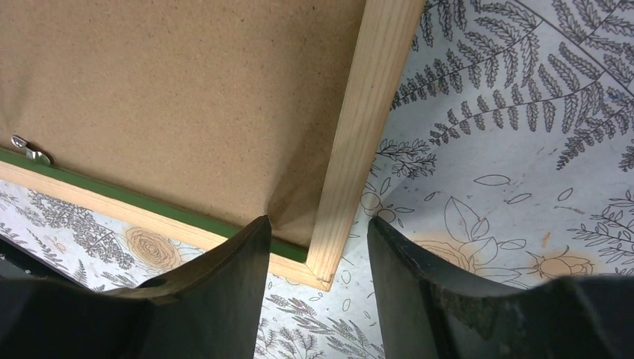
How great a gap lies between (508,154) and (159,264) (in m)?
0.216

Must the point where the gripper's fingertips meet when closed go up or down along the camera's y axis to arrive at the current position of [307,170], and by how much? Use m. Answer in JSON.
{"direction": "up", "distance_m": 0.023}

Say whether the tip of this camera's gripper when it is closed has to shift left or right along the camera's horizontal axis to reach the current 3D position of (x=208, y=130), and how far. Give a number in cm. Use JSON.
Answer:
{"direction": "left", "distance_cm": 4.5}

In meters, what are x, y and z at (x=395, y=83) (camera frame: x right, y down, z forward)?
(0.023, -0.030, 0.097)

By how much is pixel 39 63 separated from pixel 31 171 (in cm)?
6.4

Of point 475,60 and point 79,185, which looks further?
point 79,185

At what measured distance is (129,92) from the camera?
0.131 m

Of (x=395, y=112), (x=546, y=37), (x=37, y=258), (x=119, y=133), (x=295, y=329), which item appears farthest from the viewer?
(x=37, y=258)

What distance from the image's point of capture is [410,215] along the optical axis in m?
0.144

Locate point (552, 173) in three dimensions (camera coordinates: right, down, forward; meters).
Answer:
(0.085, -0.003, 0.117)

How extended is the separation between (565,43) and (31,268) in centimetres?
39.5

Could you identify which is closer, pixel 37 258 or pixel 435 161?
pixel 435 161

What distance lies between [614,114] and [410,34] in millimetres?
73

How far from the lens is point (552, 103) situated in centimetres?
10.5

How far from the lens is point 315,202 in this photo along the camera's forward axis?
0.137 meters

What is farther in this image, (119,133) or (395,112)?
(119,133)

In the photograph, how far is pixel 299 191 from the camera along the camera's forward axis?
136 mm

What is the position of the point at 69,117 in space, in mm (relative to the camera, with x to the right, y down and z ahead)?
(-116, -30, 149)

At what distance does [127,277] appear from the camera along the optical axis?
9.54 inches

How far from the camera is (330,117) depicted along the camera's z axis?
0.114m

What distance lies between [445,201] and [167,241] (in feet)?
0.547

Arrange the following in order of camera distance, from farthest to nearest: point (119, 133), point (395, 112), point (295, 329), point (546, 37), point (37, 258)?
point (37, 258) → point (295, 329) → point (119, 133) → point (395, 112) → point (546, 37)

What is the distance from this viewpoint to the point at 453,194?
132 mm

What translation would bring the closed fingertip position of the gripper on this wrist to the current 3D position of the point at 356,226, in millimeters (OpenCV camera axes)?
(18, 3, 6)

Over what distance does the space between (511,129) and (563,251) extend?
62 mm

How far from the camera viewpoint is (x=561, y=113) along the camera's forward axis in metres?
0.106

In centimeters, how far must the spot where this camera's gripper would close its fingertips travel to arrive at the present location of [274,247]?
2.5
